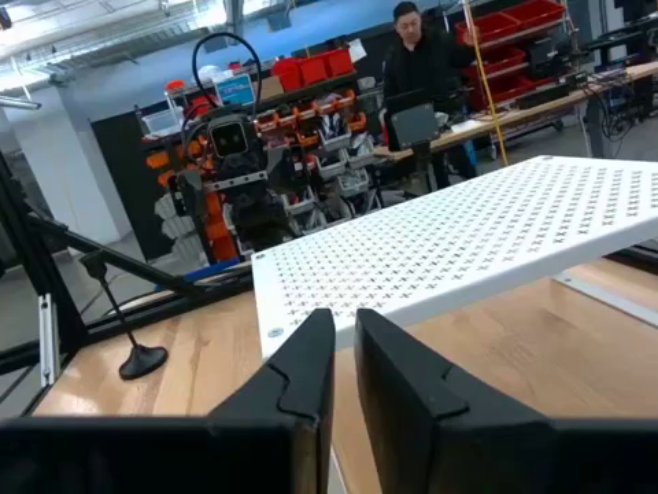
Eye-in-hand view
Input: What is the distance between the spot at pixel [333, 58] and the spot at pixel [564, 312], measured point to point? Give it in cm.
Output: Around 216.6 cm, point to point.
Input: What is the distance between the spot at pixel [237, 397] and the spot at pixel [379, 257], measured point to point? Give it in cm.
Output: Around 27.3 cm, point to point.
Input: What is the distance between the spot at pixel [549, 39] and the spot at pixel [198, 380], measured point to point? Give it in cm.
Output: Around 409.3 cm, point to point.
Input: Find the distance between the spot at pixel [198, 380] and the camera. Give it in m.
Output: Around 0.512 m.
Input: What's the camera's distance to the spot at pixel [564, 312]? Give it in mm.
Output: It's 442 mm away.
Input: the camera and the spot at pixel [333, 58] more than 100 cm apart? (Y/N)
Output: Y
